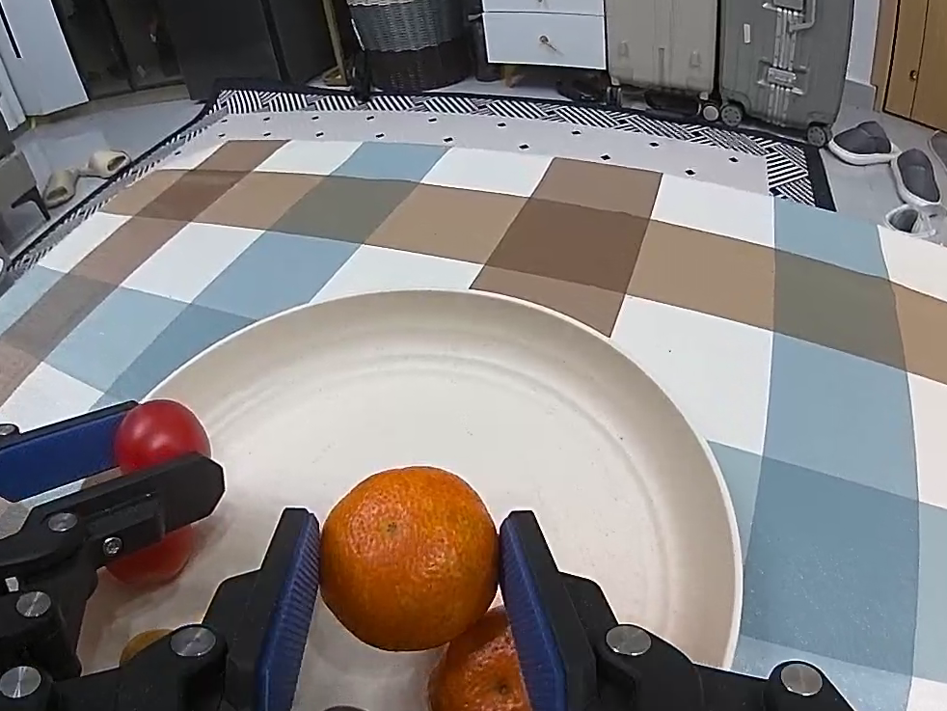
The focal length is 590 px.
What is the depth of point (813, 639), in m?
0.134
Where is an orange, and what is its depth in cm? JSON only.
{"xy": [409, 547], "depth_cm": 11.6}
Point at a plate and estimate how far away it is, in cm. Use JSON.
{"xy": [511, 395], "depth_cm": 20.6}
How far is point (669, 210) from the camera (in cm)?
28.8
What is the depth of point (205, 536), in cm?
18.9
